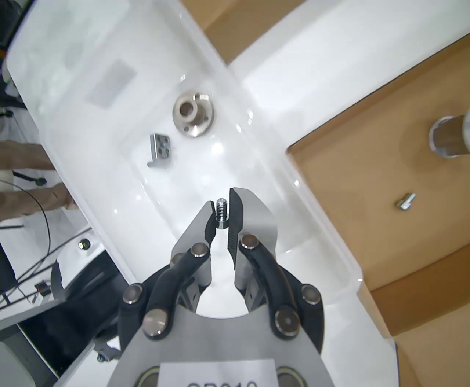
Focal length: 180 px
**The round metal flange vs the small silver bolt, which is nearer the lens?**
small silver bolt

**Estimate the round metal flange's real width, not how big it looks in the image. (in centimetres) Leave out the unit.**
5.6

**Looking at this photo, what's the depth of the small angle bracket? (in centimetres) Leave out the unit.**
24.2

